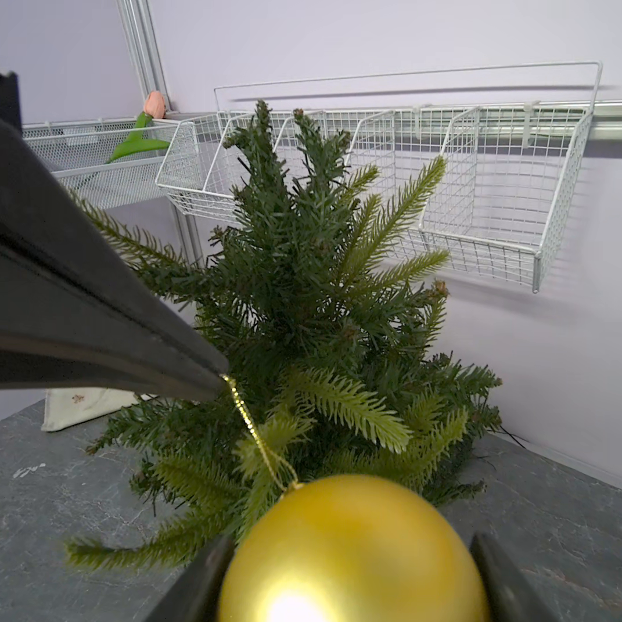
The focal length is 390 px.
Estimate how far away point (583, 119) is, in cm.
35.7
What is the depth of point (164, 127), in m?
0.697
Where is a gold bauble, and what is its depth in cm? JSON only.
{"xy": [356, 611], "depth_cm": 6.6}
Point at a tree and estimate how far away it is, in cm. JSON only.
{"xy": [367, 311], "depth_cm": 23.4}
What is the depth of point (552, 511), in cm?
46.2
